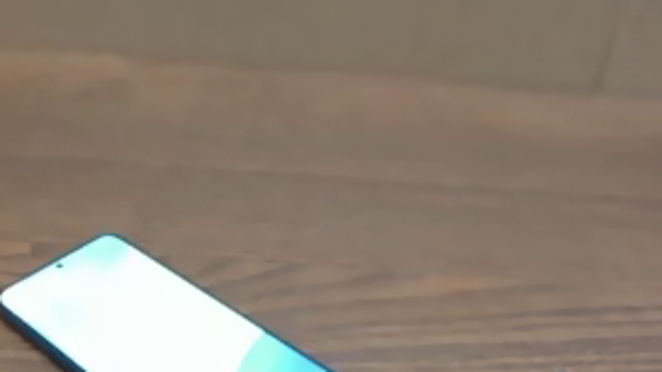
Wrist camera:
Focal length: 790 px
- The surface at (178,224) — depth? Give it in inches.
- around 16.6 inches
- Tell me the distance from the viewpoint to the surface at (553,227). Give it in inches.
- around 19.1 inches
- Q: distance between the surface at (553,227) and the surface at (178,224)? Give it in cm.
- around 21.4 centimetres
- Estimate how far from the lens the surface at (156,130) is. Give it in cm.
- around 51.1 centimetres
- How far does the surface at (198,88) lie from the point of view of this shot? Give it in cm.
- around 57.6 centimetres
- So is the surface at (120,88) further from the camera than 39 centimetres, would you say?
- yes
